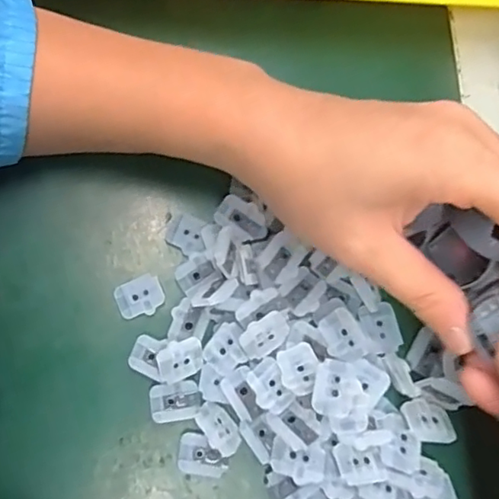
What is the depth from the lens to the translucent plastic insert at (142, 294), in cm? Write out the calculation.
Opposite edges: (117, 307), (163, 289)
Actual size across the line of sight: about 2.2 cm
Size in the image = sqrt((163 - 117)^2 + (307 - 289)^2) = 49 px
Focal length: about 560 px
Depth = focal length * actual size / size in the image = 560 * 2.2 / 49 = 25.1 cm
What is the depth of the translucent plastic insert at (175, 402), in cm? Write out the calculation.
Opposite edges: (149, 402), (202, 402)
Actual size across the line of sight: about 2.3 cm
Size in the image = 202 - 149 = 53 px
Depth = focal length * actual size / size in the image = 560 * 2.3 / 53 = 24.3 cm
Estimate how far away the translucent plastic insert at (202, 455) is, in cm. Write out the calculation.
Opposite edges: (177, 460), (226, 460)
Actual size across the line of sight: about 2.1 cm
Size in the image = 226 - 177 = 49 px
Depth = focal length * actual size / size in the image = 560 * 2.1 / 49 = 24.0 cm
